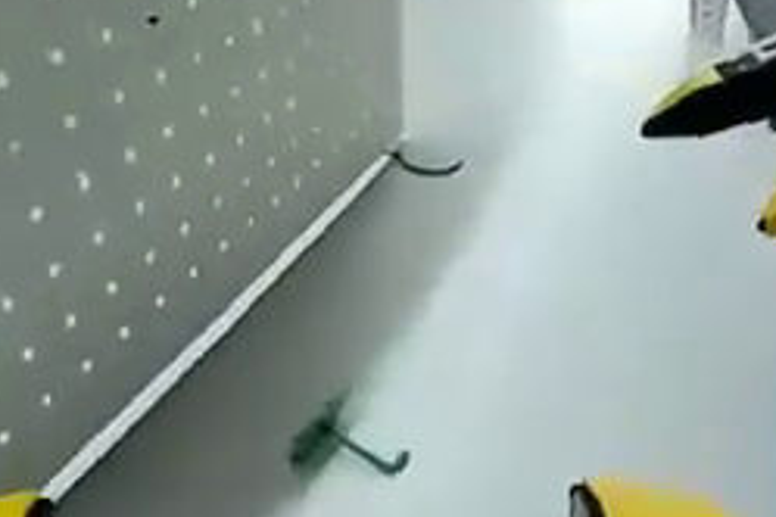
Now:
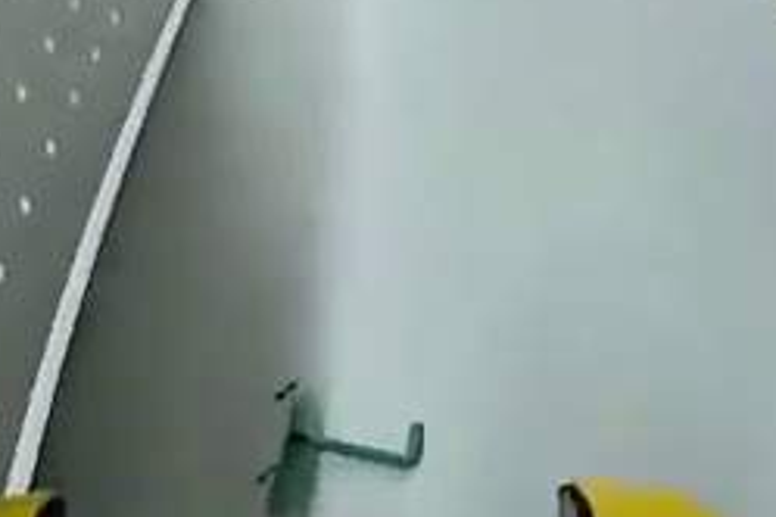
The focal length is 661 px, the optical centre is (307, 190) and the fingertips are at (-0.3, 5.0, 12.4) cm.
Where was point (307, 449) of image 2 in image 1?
[333, 438]
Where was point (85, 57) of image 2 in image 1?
[239, 181]
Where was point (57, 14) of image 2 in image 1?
[228, 142]
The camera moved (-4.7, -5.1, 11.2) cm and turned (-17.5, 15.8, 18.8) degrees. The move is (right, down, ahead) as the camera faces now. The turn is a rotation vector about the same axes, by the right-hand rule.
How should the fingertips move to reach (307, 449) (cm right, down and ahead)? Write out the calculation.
Match in image 1: (333, 438)
Lens distortion: small
Without the rotation = (333, 438) rotated by (17.5, -15.8, -18.8) degrees = (197, 238)
Parallax in y = 238 − 449 = -211 px
Pixels from centre = 238 − 190 = 48 px
Depth = (focal length × move down − pixels from centre × move ahead) / parallax = (661 × (-5.1) − 48 × 11.2) / (-211) = (-3371.1 − 537.6) / (-211) = -3908.7 / (-211) = 18.5 cm
Right of the camera ≈ 0.0 cm
Down from the camera ≈ 7.7 cm
Offset = (right, down, depth) − fingertips = (0.0, 7.7, 18.5) − (-0.3, 5.0, 12.4) = (0.3, 2.7, 6.1) cm
Is that point where the fingertips would close? no
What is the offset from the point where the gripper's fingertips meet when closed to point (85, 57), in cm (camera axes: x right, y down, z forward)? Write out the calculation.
Match in image 1: (239, 181)
Lens distortion: too large to triangulate
Depth by eye ≈ 24.2 cm
Right of the camera ≈ -8.6 cm
Down from the camera ≈ -5.1 cm
Offset = (right, down, depth) − fingertips = (-8.6, -5.1, 24.2) − (-0.3, 5.0, 12.4) = (-8.3, -10.1, 11.8) cm
Is that point where the fingertips would close? no
